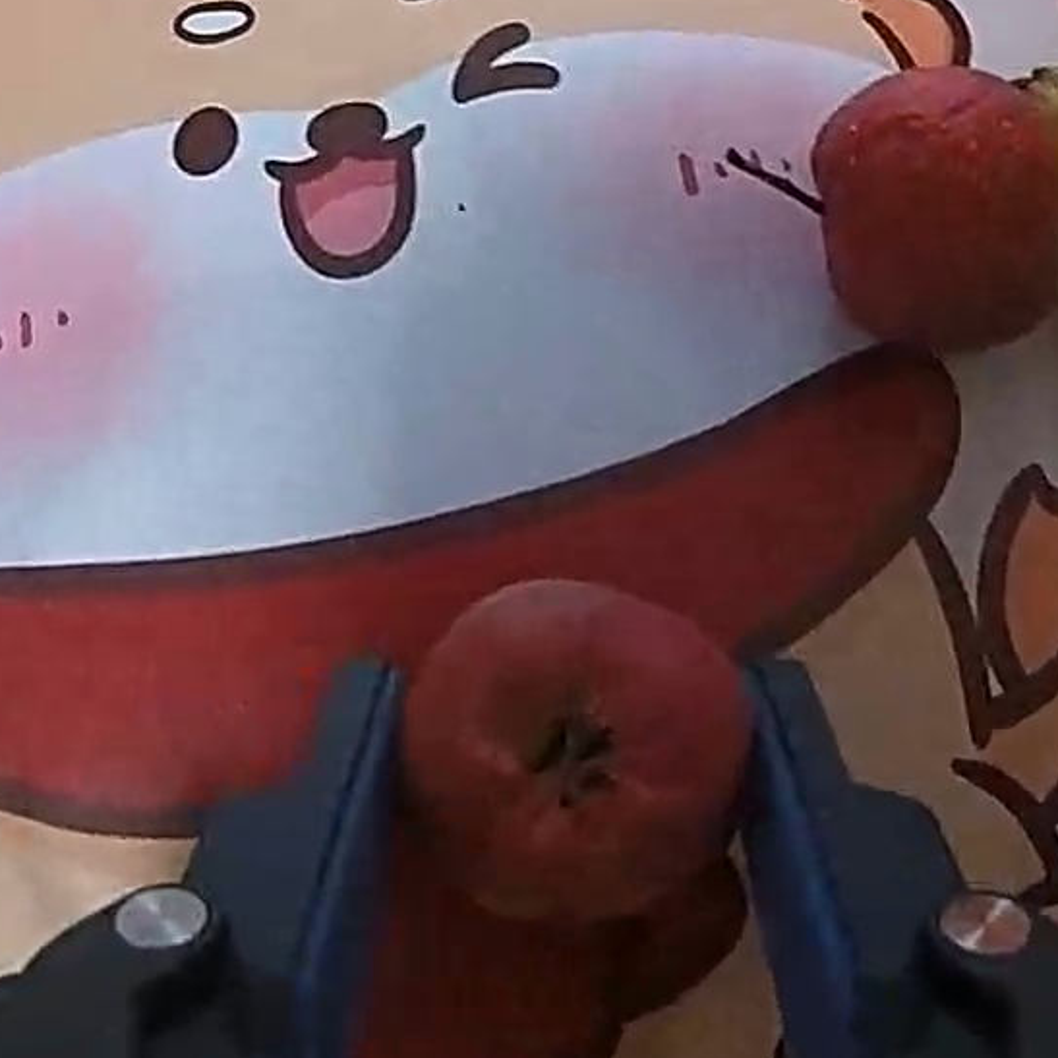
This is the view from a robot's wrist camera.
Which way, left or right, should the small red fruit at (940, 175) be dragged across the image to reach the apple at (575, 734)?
Left

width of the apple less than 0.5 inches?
No

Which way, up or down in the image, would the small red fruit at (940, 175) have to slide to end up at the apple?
Down

